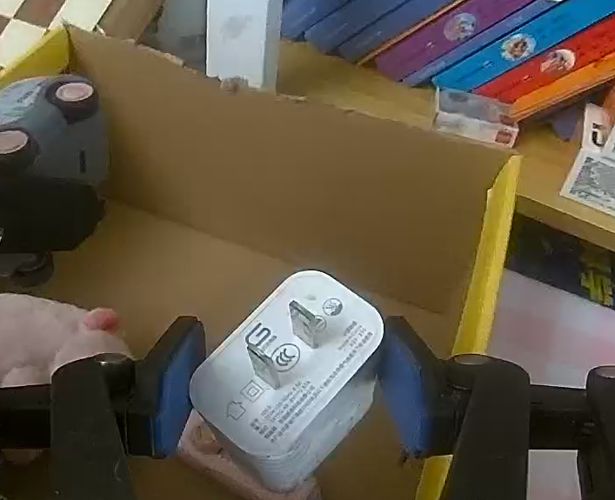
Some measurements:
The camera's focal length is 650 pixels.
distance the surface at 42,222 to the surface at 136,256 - 213 millimeters
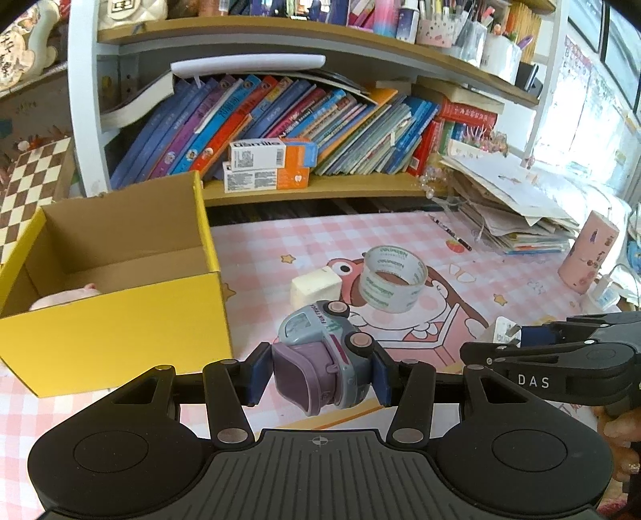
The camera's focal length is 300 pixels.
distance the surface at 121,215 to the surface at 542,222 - 730 millimeters
